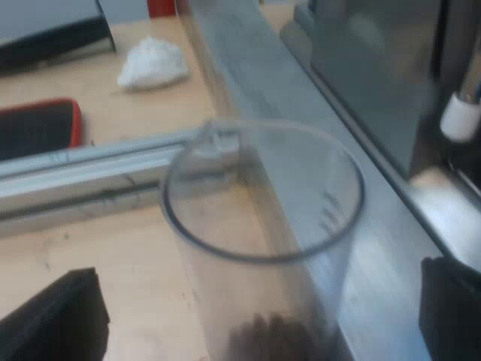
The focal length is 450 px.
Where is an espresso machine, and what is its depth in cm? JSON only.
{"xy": [368, 83], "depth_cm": 22.6}
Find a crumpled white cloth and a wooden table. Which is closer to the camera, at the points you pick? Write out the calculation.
Crumpled white cloth: pixel (154, 64), depth ~ 35.2 cm
Wooden table: pixel (98, 256), depth ~ 24.5 cm
Comparison: 24.5 < 35.2
Answer: wooden table
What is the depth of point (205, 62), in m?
0.343
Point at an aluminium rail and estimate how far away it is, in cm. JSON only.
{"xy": [83, 162], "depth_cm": 26.0}
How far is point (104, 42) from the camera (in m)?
0.409
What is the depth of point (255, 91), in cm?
26.8
